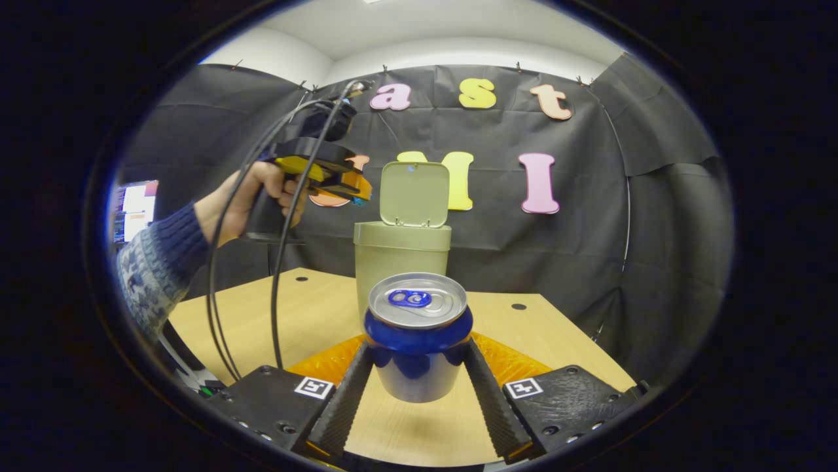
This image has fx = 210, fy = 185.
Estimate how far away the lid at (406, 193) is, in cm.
58.1
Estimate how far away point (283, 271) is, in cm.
100.0
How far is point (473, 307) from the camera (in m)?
0.669
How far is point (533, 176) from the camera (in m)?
0.744
